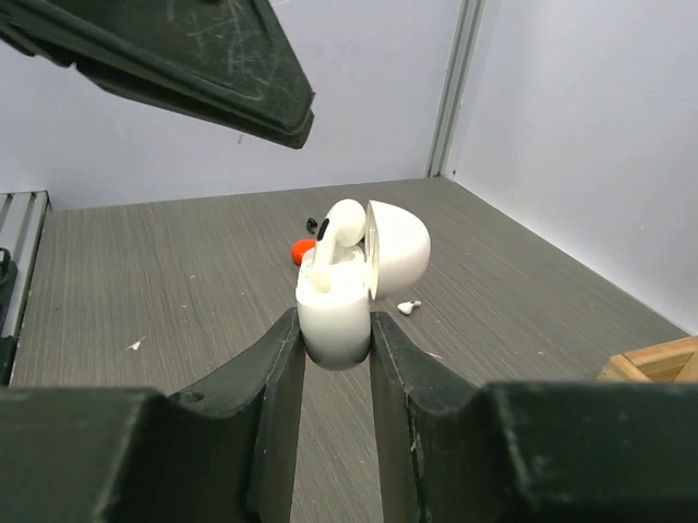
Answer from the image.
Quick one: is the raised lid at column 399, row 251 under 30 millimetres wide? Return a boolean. true
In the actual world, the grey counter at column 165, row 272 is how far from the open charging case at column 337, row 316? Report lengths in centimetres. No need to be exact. 45 centimetres
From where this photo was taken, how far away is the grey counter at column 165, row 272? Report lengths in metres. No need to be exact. 0.51 metres
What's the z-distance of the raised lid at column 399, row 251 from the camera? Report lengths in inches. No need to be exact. 5 inches
